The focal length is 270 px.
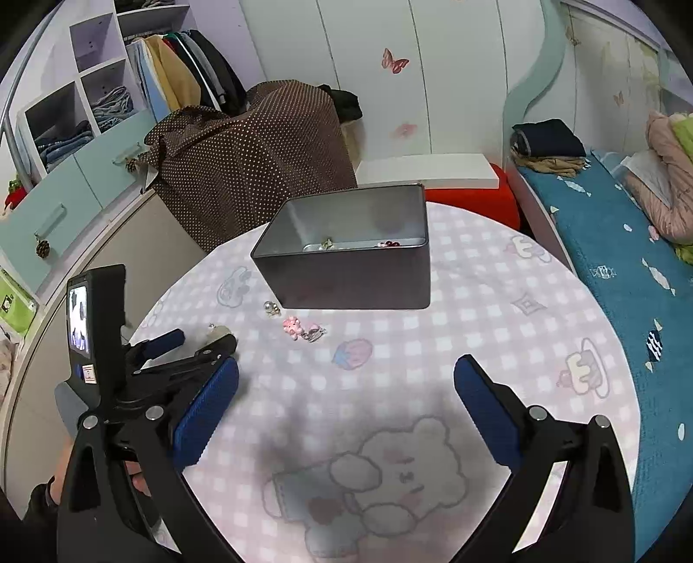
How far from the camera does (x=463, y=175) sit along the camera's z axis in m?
0.965

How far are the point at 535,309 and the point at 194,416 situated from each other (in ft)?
0.796

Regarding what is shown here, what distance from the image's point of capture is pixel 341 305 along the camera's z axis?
0.776 feet

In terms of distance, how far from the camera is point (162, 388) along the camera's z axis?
12.9 centimetres

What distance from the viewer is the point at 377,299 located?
22.0cm

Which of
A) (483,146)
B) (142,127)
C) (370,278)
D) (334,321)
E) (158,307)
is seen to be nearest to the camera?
(370,278)

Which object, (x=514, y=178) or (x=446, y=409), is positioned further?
(x=514, y=178)

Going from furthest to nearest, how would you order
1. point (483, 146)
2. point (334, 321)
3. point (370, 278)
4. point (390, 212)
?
point (483, 146) > point (390, 212) > point (334, 321) > point (370, 278)

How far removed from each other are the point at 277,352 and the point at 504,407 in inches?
7.63

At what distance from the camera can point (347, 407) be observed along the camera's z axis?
17.7cm

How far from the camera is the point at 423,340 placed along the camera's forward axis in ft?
0.655

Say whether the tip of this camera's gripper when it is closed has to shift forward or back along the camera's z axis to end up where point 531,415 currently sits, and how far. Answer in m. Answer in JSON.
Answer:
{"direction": "back", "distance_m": 0.069}

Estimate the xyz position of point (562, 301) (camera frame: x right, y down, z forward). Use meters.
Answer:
(0.194, 0.017, 0.181)

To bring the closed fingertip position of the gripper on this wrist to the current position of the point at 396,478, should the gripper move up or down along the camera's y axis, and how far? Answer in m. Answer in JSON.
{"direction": "down", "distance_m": 0.087}

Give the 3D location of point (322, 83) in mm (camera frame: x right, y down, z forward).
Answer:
(-116, -947, 1015)

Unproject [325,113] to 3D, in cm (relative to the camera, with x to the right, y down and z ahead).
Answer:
(-7.2, -57.3, 78.0)

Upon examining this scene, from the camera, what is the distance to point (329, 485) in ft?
0.454

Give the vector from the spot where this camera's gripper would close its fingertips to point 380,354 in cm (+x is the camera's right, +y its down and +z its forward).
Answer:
(2.5, 2.0, 7.2)

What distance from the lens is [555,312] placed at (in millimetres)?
177

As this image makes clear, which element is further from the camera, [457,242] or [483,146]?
[483,146]

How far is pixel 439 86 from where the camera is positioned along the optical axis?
91.9 cm

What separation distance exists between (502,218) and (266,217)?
934mm

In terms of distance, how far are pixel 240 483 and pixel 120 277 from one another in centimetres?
16.7

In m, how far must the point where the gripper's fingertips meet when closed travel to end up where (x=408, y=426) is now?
0.077

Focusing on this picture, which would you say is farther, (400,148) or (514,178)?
(400,148)

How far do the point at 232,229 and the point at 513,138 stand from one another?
1.230m

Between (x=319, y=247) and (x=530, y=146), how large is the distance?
3.330ft
